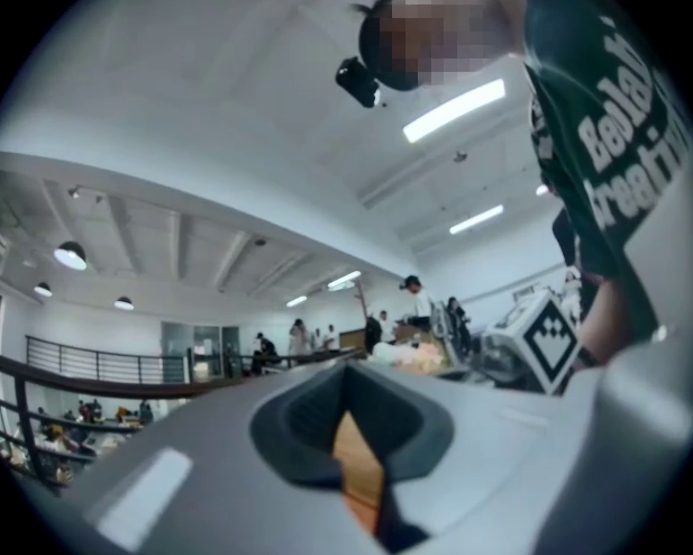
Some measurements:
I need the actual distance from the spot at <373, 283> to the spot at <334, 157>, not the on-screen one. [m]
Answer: Around 4.39 metres.
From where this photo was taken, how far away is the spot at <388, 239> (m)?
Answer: Around 3.34 metres.
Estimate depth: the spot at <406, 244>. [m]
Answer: Around 4.32 metres.
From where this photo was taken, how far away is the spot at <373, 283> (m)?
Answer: Around 5.96 metres.
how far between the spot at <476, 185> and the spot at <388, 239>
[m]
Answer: Around 2.35 metres.
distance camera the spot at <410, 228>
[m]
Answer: Around 3.96 metres.
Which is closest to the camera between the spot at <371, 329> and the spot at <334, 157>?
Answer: The spot at <371, 329>.
